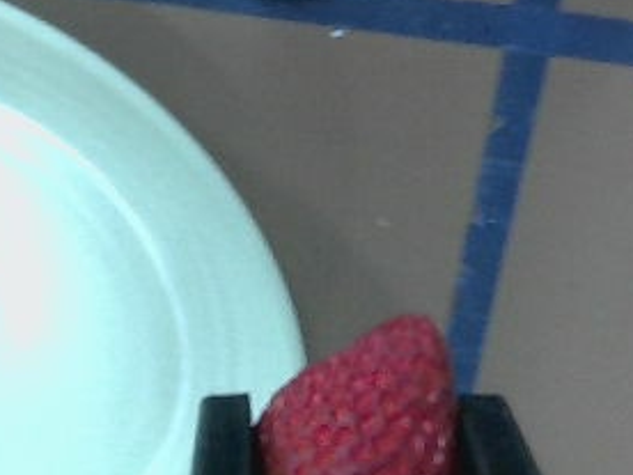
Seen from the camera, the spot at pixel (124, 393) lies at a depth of 26.0 cm.
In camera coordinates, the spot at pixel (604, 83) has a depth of 23.1 cm.
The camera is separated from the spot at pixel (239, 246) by 22.6 cm.
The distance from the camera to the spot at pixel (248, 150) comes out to 23.7 cm.
